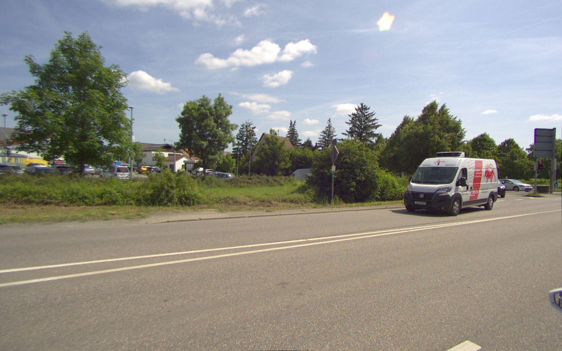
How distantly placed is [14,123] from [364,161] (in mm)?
22463

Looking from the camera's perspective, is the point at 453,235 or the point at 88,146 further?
the point at 88,146

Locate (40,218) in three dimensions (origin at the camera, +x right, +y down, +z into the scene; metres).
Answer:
(-7.27, 1.19, 8.62)

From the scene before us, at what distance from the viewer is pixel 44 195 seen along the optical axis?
1230 centimetres

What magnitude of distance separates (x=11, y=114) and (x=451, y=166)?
24.5 meters

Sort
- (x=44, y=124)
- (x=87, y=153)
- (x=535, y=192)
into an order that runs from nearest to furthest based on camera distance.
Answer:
1. (x=44, y=124)
2. (x=87, y=153)
3. (x=535, y=192)

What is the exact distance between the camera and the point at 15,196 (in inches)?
463

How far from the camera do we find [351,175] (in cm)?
1988

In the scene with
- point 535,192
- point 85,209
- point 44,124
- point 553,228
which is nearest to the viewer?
point 553,228

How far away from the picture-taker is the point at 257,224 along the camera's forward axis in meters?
8.43

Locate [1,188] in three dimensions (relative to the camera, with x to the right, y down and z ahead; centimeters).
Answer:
(-1140, 44, 1167)

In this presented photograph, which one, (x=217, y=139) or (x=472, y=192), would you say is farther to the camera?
(x=217, y=139)

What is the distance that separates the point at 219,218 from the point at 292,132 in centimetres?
6509

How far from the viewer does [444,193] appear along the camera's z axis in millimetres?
11879

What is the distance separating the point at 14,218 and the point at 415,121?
113ft

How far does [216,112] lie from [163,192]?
42.1 feet

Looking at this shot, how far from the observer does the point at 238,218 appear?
30.9ft

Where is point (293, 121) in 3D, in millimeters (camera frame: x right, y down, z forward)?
(2508, -13605, 72656)

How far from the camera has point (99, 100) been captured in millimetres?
19127

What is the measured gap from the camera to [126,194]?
13733 mm

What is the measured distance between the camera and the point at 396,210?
40.5ft

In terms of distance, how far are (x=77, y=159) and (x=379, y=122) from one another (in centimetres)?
5882
